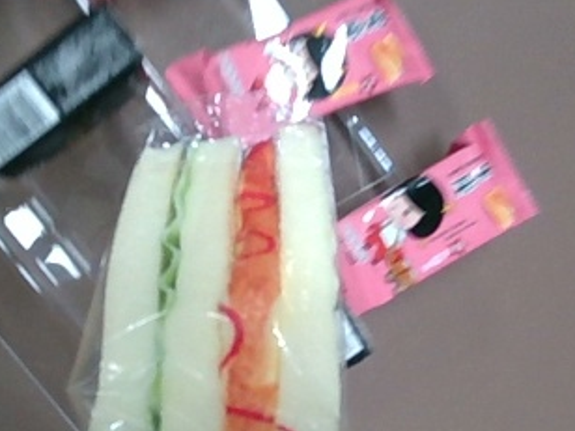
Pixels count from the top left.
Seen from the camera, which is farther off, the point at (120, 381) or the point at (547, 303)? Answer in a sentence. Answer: Comparing how far the point at (120, 381) and the point at (547, 303) are from the camera, the farther is the point at (547, 303).
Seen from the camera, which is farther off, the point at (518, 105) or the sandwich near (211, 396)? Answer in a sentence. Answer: Comparing how far the point at (518, 105) and the sandwich near (211, 396) are from the camera, the farther is the point at (518, 105).
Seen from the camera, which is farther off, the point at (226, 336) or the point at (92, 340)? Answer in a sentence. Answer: Comparing how far the point at (226, 336) and the point at (92, 340) are from the camera, the farther is the point at (92, 340).
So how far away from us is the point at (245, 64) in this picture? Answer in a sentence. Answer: The point at (245, 64) lies at roughly 351 millimeters from the camera.
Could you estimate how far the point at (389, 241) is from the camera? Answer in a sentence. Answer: The photo places the point at (389, 241) at a depth of 362 millimeters.
